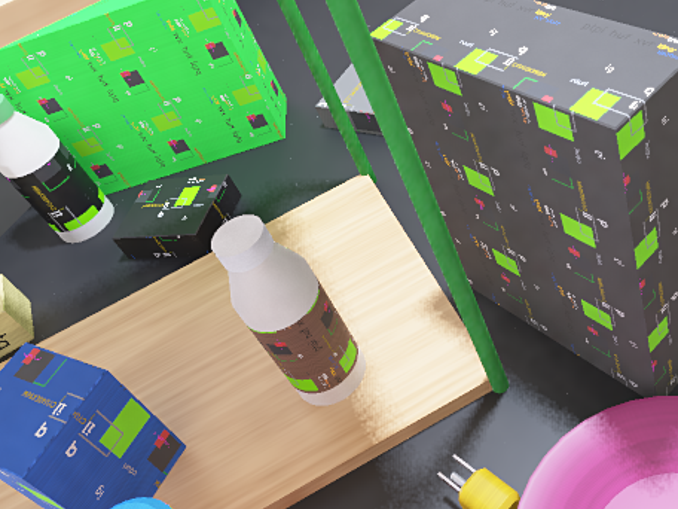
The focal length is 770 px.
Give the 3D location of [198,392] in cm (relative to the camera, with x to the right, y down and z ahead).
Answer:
(-9.4, 9.3, 54.4)

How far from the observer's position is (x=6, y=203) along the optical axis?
94.8cm

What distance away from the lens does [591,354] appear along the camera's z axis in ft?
1.456

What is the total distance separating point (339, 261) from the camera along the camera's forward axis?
0.577 metres

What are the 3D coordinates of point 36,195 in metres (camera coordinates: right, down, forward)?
(-0.257, -0.052, 0.698)

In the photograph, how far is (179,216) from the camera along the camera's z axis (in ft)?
2.166

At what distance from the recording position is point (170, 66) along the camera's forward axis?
674 millimetres

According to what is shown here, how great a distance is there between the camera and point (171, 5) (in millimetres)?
634

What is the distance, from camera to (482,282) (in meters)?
0.503

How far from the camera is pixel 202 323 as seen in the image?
58.7 cm

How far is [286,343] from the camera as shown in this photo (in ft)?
1.469

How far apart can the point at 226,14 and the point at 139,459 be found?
37.4cm

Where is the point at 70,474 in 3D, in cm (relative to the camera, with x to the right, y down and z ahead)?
(-14.4, 11.9, 44.7)

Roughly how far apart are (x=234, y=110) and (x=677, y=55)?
476 millimetres
